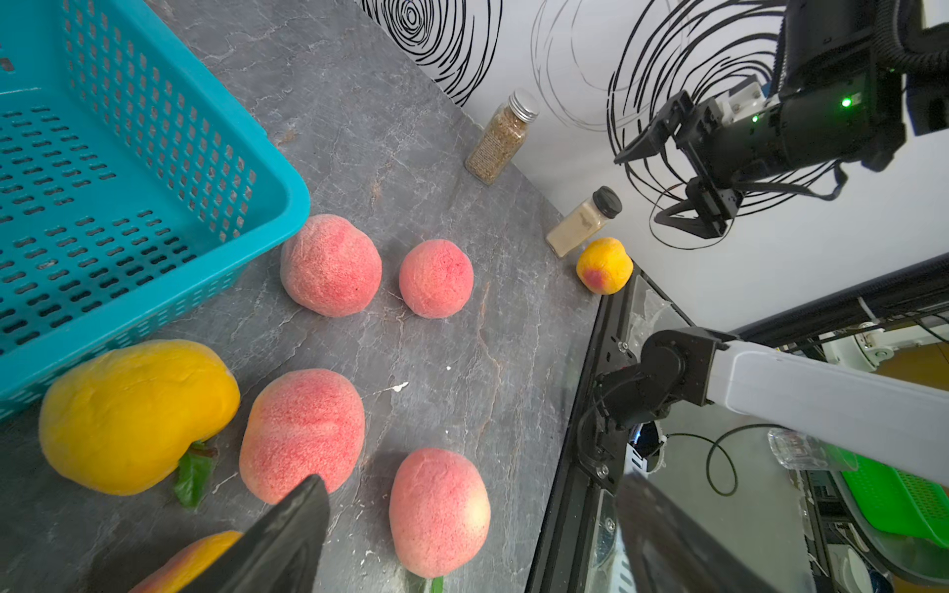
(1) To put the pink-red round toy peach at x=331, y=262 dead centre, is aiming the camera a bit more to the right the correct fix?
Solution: No.
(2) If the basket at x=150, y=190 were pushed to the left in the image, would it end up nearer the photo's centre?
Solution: No.
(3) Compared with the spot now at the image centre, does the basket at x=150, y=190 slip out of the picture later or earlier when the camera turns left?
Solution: Later.
